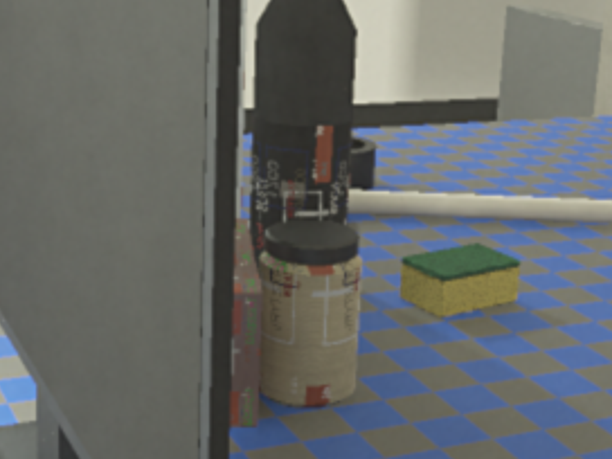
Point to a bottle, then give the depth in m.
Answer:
(302,97), 1.092 m

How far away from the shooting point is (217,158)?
0.43m

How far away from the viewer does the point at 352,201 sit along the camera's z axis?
139.4 cm

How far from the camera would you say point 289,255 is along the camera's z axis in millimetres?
892

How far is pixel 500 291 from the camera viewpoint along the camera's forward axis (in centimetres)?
114.2
